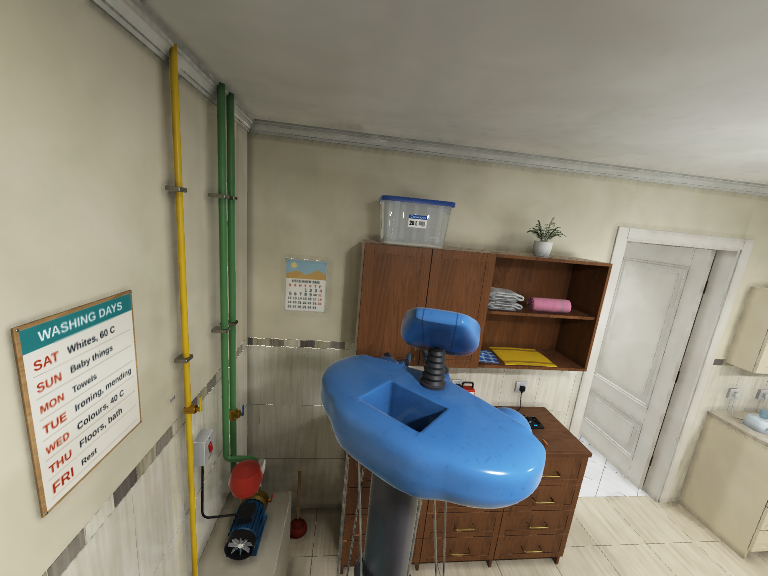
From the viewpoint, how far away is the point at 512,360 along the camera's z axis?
1961 millimetres

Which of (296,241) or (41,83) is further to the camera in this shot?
(296,241)

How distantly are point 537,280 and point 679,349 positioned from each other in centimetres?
151.3

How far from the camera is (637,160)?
70.52 inches

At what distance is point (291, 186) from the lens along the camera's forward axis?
182.1 cm

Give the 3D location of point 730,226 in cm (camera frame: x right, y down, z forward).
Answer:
(241.1, -42.8, 217.9)

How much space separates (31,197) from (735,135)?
2.250m

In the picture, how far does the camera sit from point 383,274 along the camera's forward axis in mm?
1669

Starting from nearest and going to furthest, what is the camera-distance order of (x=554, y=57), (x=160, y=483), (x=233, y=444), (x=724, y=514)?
(x=554, y=57) < (x=160, y=483) < (x=233, y=444) < (x=724, y=514)

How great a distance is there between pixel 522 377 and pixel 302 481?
1756mm

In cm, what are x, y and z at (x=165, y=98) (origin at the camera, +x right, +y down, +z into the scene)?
(-68.2, -59.2, 97.8)

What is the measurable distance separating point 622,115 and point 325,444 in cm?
242.4

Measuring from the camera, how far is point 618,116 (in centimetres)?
119.6

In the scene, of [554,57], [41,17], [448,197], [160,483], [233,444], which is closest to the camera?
[41,17]

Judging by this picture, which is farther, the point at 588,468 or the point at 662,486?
the point at 588,468

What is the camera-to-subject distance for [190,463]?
1237 millimetres

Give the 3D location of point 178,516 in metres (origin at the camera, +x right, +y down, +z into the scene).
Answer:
(-0.815, 0.906, 1.241)

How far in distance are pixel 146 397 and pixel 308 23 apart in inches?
46.21

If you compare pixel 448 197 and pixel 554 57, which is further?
pixel 448 197

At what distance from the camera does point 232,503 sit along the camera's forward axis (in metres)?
1.754

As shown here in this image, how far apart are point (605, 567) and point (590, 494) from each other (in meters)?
0.665

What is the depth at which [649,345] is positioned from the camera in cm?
277.1

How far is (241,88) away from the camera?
1272mm
